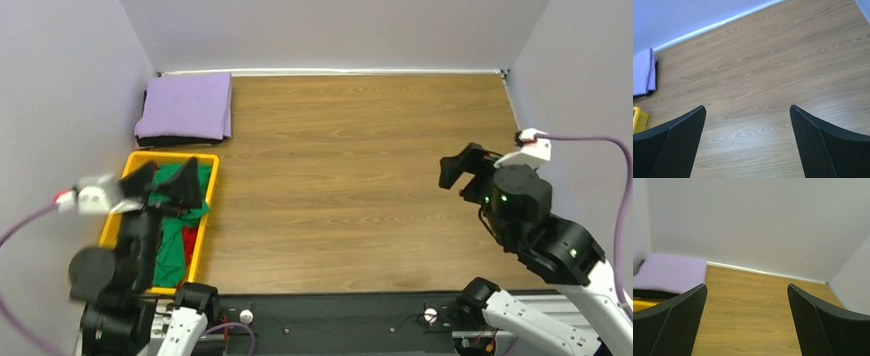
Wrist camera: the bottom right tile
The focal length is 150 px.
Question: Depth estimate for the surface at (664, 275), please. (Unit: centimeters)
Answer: 56.3cm

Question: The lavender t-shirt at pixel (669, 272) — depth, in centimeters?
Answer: 58.1cm

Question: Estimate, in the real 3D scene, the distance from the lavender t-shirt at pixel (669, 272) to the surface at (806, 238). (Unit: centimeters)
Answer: 71.9cm

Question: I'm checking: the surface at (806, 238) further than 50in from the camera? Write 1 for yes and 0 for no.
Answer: 0

